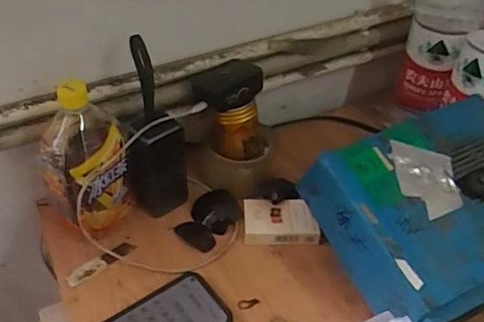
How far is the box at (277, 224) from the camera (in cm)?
63.3
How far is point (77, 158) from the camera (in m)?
0.547
